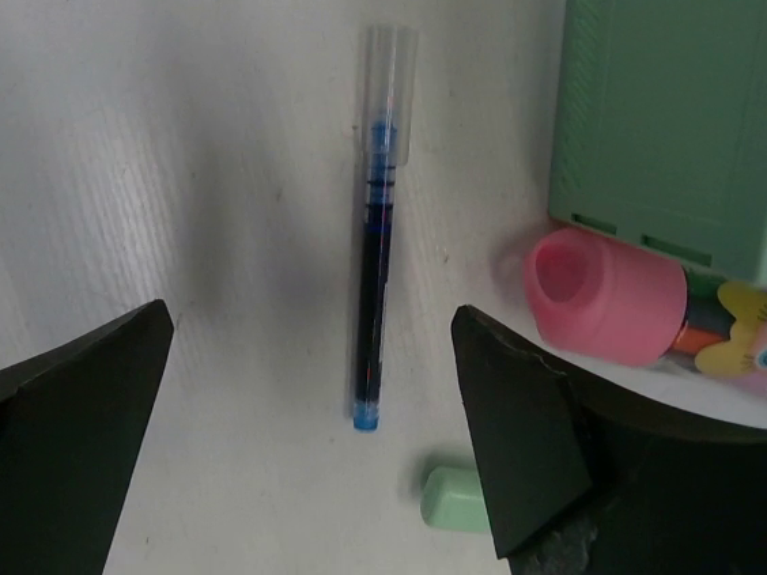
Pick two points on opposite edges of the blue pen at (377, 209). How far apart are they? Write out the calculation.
True size ≈ 14.2 cm
Edges: (361, 429), (392, 25)
Size in pixels = √((392 − 361)² + (429 − 25)²) = 405 px
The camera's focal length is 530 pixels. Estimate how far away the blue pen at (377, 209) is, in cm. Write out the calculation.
Depth = focal length × true size / size in pixels = 530 × 14.2 / 405 = 18.6 cm
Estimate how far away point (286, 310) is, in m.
0.192
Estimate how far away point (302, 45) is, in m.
0.171
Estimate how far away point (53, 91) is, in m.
0.167
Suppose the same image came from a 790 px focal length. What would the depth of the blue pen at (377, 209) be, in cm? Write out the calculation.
Depth = focal length × true size / size in pixels = 790 × 14.2 / 405 = 27.7 cm
